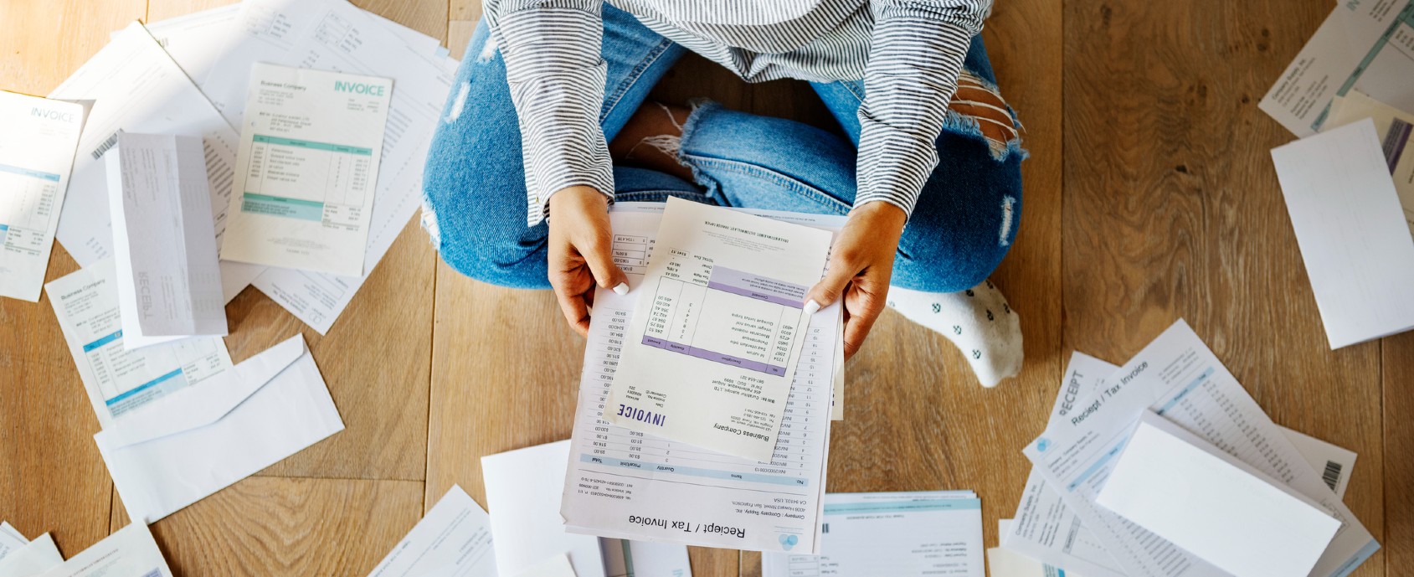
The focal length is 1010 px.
> What is the depth value of the small receipt slip at (717,330), in cm?
75.0
> camera to the invoice paper at (686,471) distance pls
Give it in cm.
76.5
> What's the z-distance of the white envelope at (218,431) from the camera, in cm?
103.7
> Can you measure the invoice paper at (686,471) to the white sock at (969,326), in cm?
35.3
